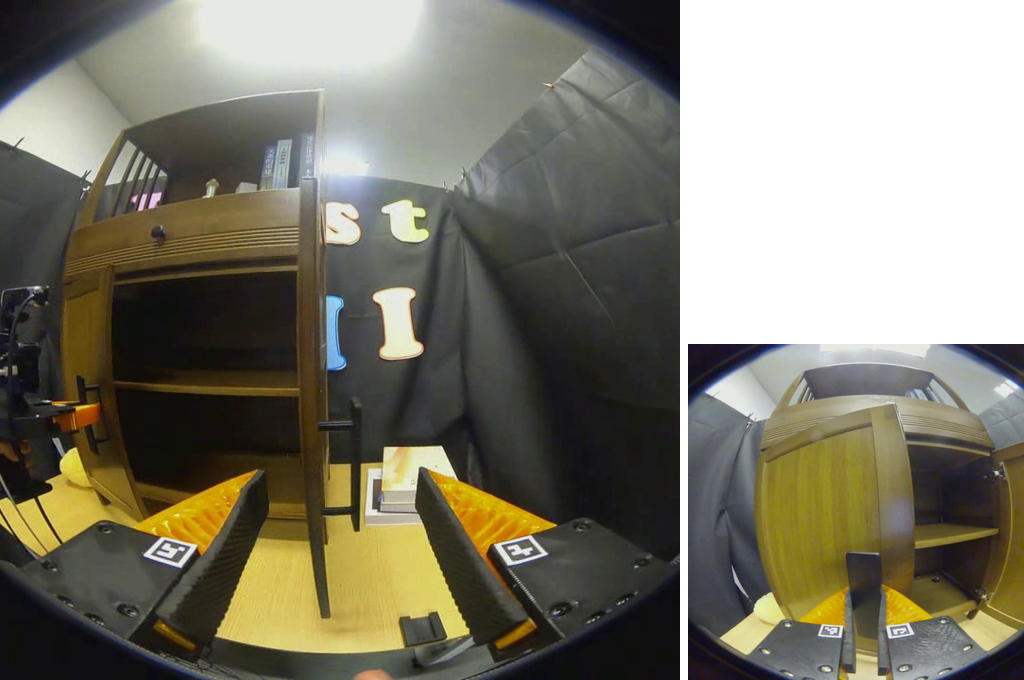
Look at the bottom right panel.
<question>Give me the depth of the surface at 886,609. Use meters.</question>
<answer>0.084 meters</answer>
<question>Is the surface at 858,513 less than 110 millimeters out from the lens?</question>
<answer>nope</answer>
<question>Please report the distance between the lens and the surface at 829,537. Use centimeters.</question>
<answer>16.6 centimeters</answer>
